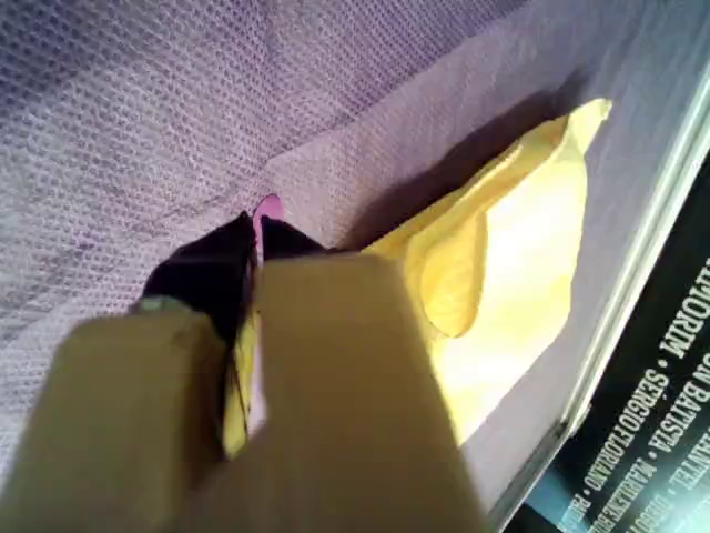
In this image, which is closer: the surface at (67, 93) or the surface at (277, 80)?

The surface at (67, 93)

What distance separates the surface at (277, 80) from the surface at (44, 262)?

Approximately 5.1 centimeters

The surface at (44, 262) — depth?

Approximately 8.9 centimeters

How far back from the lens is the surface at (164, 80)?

Approximately 9.0 centimeters

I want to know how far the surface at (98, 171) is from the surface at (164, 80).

Approximately 1.7 centimeters

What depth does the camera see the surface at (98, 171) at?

Approximately 8.9 centimeters

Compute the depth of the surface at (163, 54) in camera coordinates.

Approximately 8.7 centimeters

